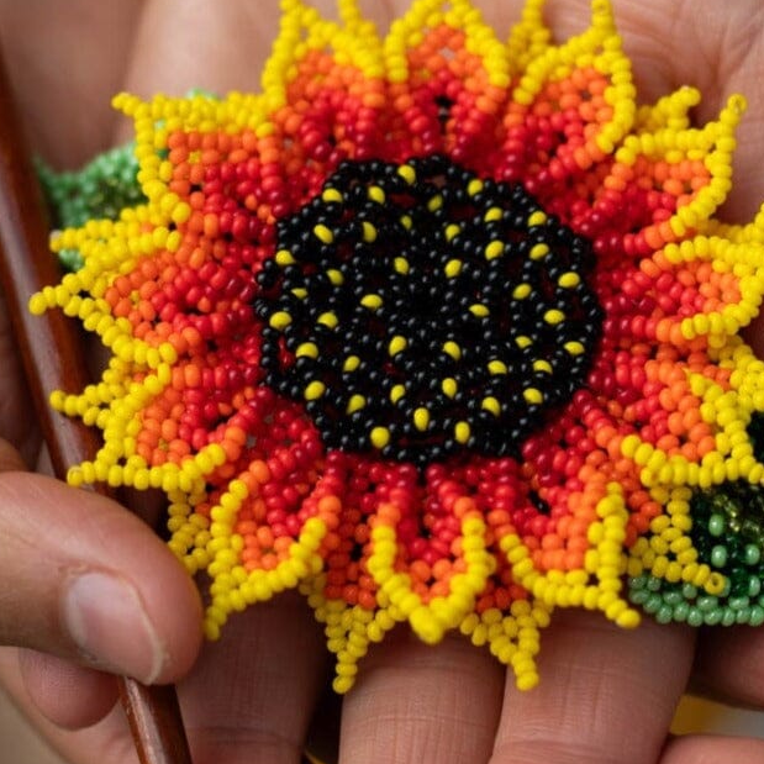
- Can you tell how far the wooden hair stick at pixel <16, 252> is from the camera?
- About 0.297 meters
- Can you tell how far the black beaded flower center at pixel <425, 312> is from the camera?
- About 0.283 meters
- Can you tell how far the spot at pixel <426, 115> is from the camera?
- About 0.296 meters
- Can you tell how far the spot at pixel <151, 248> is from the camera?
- About 0.285 meters
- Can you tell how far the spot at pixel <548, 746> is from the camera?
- About 0.273 meters
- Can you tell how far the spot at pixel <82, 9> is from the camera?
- About 0.369 meters
